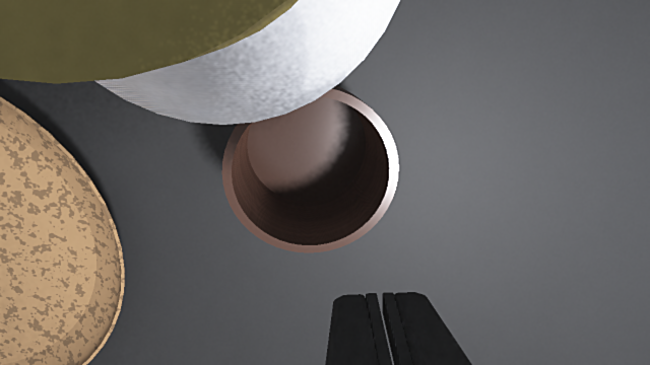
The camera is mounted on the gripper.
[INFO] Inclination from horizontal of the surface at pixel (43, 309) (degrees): 0°
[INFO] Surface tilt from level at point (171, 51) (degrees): 0°
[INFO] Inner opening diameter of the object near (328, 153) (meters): 0.047 m
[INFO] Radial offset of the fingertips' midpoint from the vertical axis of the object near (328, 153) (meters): 0.013 m
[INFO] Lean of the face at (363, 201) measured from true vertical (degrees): 3°
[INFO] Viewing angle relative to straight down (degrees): 21°
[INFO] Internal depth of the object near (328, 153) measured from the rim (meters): 0.031 m
